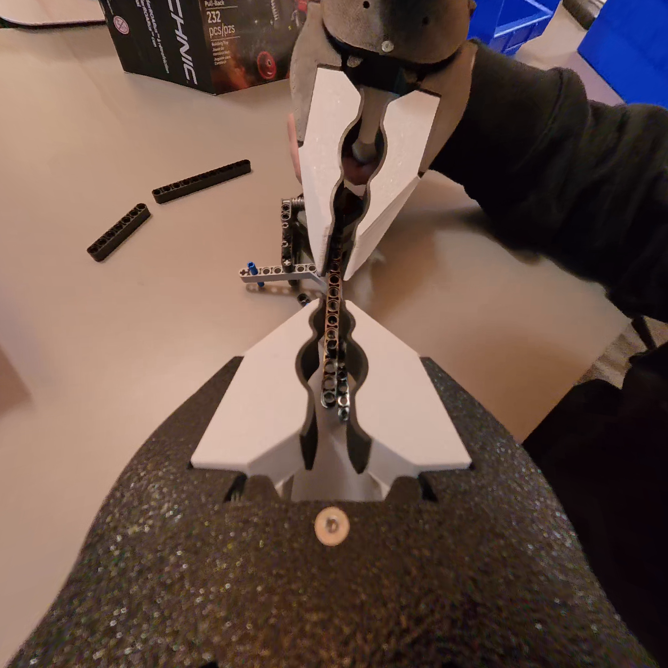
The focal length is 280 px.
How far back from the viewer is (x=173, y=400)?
0.17 meters

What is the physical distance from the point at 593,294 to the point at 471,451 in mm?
302

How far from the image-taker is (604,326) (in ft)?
0.83

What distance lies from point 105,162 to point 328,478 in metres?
0.30

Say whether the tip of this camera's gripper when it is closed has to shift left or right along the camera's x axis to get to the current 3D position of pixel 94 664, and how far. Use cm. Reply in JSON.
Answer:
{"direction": "left", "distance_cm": 3.1}

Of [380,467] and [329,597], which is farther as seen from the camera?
[380,467]

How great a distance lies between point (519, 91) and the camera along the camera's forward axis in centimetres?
20.0

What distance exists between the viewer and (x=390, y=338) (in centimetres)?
10.7

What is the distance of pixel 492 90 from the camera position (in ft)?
0.66

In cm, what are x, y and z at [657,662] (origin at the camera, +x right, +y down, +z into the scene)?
(13.4, 13.6, 11.6)

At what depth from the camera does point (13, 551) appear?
13.0 cm

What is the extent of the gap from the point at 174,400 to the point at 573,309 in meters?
0.33

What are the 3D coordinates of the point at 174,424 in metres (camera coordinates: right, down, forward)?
(-0.041, 0.024, 0.072)

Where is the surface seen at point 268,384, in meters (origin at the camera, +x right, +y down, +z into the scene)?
(-0.020, 0.015, 0.085)

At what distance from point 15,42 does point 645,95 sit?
0.86 m

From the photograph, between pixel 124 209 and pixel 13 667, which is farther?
pixel 124 209

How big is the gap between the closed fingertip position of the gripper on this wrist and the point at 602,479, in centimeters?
18.9

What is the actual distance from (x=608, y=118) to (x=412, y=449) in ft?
0.99

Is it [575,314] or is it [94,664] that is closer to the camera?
[94,664]

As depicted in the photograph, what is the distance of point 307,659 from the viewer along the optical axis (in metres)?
0.04

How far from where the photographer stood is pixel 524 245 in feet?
0.91

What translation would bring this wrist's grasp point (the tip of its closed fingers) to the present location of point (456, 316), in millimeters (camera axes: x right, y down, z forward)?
(101, 0, 78)

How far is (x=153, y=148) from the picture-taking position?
0.25 metres

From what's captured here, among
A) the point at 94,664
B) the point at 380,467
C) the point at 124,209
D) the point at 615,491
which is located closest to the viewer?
the point at 94,664

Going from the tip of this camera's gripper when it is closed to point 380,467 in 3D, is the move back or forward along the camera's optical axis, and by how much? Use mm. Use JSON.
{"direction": "back", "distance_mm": 82}

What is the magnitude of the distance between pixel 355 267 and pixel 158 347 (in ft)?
0.44

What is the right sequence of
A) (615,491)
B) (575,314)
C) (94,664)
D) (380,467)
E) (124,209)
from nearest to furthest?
(94,664)
(380,467)
(615,491)
(124,209)
(575,314)
